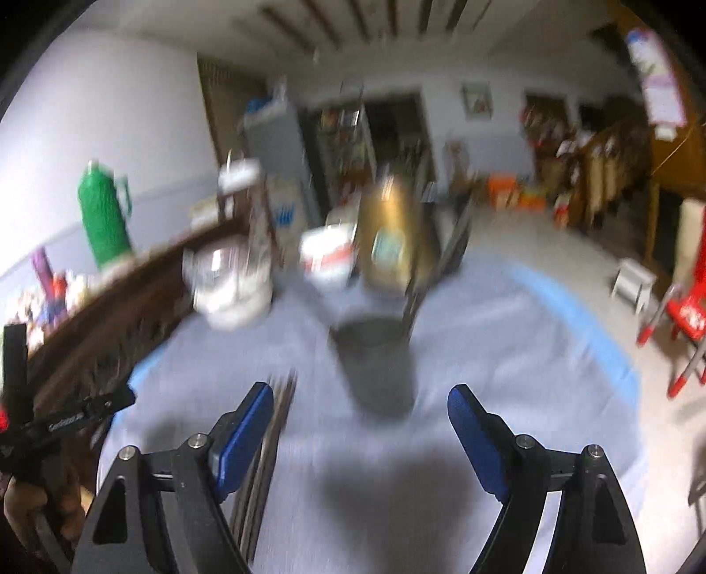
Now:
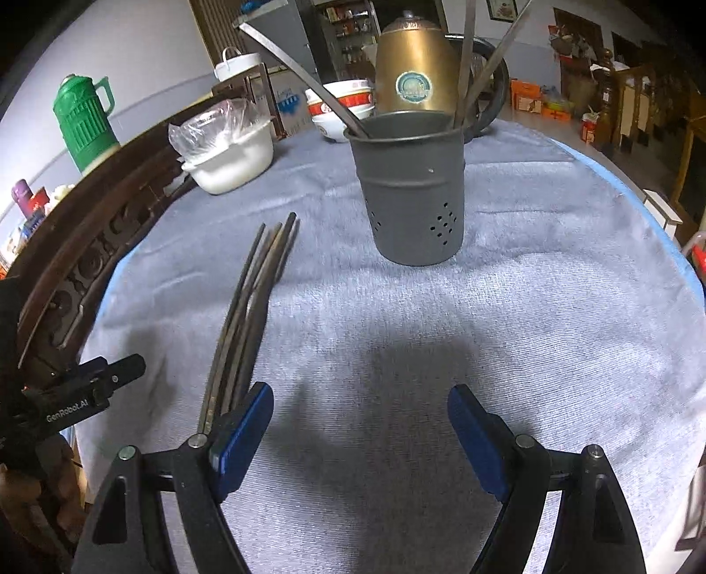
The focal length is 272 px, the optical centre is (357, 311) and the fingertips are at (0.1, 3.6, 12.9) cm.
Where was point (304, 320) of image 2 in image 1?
[303, 464]
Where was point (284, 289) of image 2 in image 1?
[288, 437]
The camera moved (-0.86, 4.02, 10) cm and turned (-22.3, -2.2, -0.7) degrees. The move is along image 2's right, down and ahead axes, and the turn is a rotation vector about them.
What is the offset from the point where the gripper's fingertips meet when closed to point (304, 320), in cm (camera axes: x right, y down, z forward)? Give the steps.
In image 1: (303, 464)
Lens distortion: too large to triangulate
Depth by eye ≈ 18.8 cm
Right of the camera = (x - centre x) · depth / focal length = (304 - 357) · 18.8 / 272 = -3.7 cm
Down from the camera = (y - centre y) · depth / focal length = (320 - 311) · 18.8 / 272 = 0.6 cm
Offset = (right, down, depth) - fingertips = (-3.7, 0.6, 18.8) - (0.1, 3.6, 12.9) = (-3.8, -3.0, 5.9) cm
Between the fingers? no
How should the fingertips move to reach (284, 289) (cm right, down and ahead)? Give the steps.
In image 1: (288, 437)
Lens distortion: too large to triangulate
Depth by eye ≈ 21.0 cm
Right of the camera = (x - centre x) · depth / focal length = (284 - 357) · 21.0 / 272 = -5.6 cm
Down from the camera = (y - centre y) · depth / focal length = (289 - 311) · 21.0 / 272 = -1.7 cm
Offset = (right, down, depth) - fingertips = (-5.6, -1.7, 21.0) - (0.1, 3.6, 12.9) = (-5.7, -5.3, 8.1) cm
Between the fingers? no
